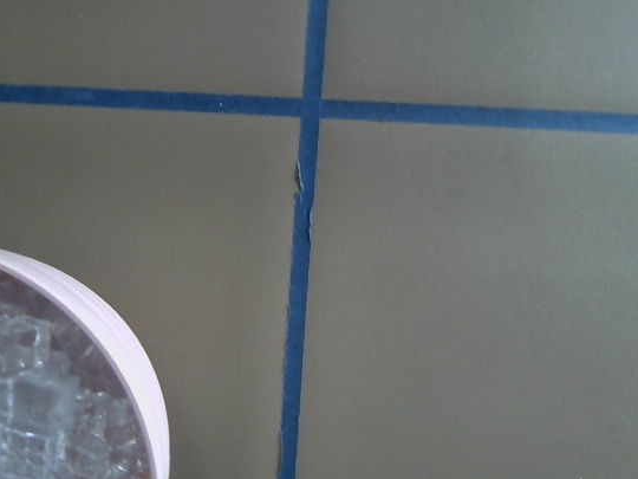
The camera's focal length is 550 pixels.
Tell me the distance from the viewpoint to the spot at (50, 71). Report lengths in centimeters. 28.8 cm.
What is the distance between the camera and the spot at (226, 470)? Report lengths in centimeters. About 30.7 cm from the camera.
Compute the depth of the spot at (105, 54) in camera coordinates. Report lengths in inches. Approximately 11.3 in.
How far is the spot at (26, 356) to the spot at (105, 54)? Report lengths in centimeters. Around 15.8 cm.
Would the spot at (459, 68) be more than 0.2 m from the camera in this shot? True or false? true
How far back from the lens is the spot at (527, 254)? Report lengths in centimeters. Close to 29.3 cm.
